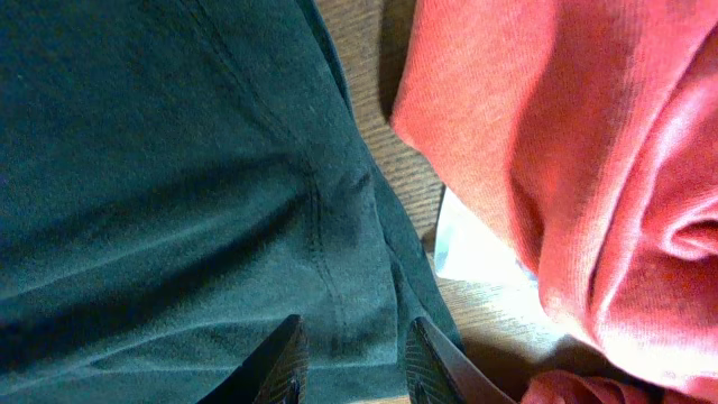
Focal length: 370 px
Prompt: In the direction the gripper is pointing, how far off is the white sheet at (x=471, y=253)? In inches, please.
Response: 1.5 inches or so.

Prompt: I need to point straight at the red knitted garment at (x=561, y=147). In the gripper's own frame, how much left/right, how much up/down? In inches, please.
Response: Move the gripper 2.2 inches to the right and 1.7 inches up.

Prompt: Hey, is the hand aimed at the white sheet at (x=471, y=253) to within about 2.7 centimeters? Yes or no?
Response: no

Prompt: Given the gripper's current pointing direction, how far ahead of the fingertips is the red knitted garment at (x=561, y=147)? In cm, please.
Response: Approximately 2.2 centimeters.

